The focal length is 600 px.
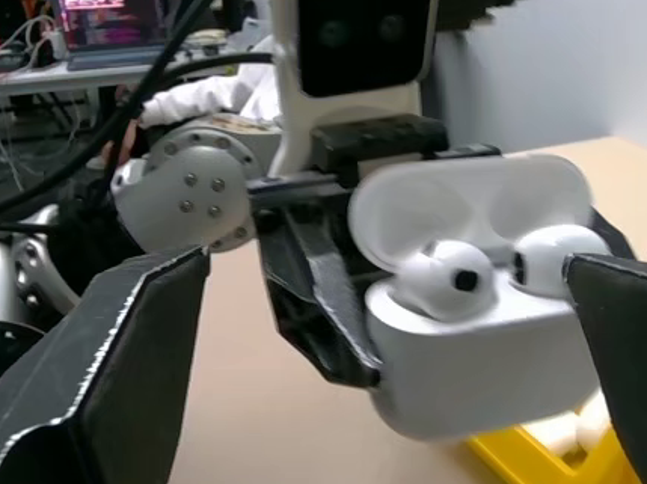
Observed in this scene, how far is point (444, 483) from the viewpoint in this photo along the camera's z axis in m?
0.324

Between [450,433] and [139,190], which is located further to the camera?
[139,190]

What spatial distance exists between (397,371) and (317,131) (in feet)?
0.310

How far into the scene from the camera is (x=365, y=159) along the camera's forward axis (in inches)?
6.69

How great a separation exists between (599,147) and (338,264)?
898mm

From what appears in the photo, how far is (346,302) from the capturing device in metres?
0.124

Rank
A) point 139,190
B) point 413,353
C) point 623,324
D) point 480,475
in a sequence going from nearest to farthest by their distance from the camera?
point 623,324, point 413,353, point 139,190, point 480,475

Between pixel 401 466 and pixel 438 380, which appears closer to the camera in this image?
pixel 438 380

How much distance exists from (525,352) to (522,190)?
33 millimetres

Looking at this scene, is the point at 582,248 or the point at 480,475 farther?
the point at 480,475

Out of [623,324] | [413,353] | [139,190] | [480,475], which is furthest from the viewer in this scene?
[480,475]

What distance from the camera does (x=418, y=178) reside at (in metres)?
0.118

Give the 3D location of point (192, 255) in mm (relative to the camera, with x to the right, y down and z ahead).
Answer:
(-21, 2, 97)

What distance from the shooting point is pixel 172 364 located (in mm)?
83

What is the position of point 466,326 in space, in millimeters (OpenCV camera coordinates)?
(25, 15, 105)

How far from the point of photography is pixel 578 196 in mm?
124

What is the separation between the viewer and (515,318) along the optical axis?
0.106 meters

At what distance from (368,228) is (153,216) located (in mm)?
160

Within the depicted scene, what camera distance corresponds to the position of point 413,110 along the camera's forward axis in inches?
7.52

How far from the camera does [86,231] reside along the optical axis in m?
0.261

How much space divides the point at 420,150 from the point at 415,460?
22.9cm

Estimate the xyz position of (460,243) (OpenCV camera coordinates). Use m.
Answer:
(0.025, 0.000, 0.109)

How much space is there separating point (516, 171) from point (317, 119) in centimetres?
7.9
